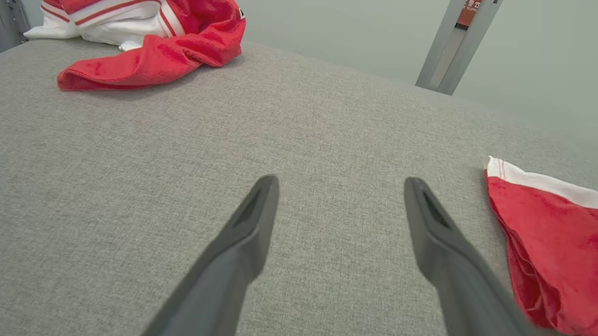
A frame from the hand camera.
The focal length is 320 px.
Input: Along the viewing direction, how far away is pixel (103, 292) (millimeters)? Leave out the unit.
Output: 176
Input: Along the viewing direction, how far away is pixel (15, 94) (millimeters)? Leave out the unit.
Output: 283
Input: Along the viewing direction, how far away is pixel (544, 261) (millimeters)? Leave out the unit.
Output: 199
